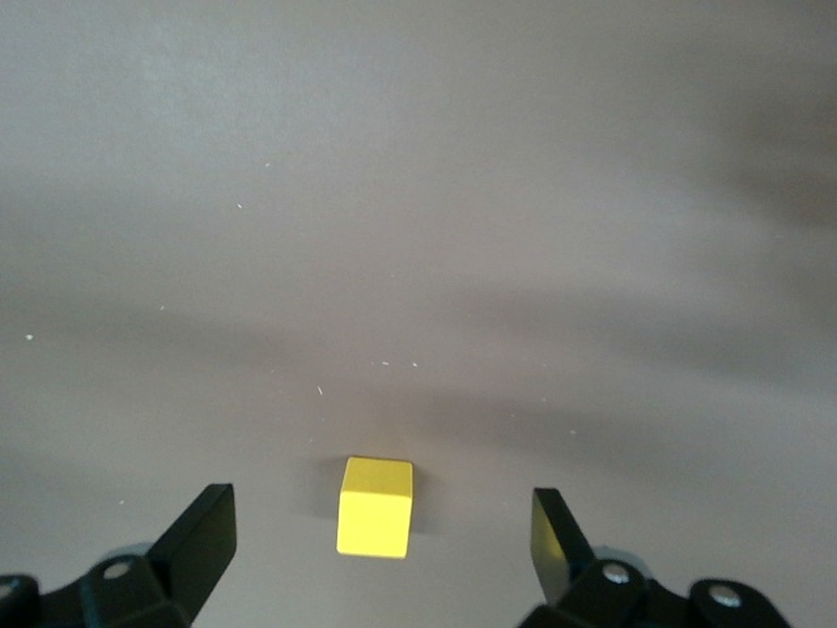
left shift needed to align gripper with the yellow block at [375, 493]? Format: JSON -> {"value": true}
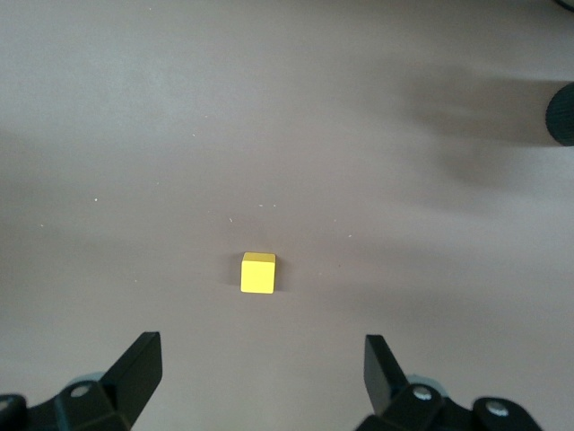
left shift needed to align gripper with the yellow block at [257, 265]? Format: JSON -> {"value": true}
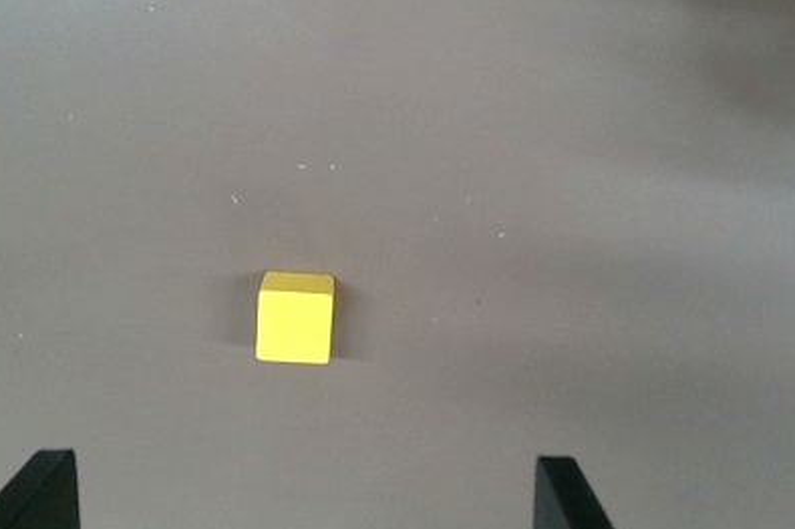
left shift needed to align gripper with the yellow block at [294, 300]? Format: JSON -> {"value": true}
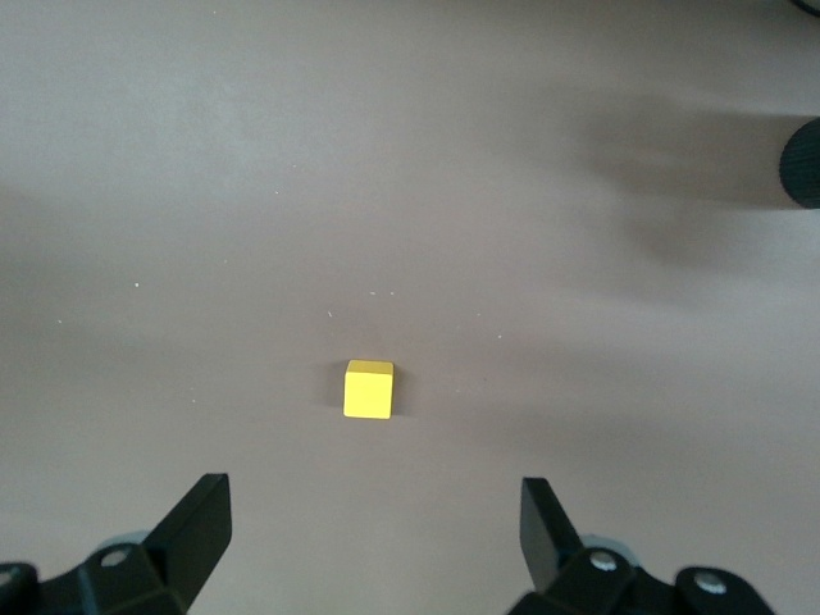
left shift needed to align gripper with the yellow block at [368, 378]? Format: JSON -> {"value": true}
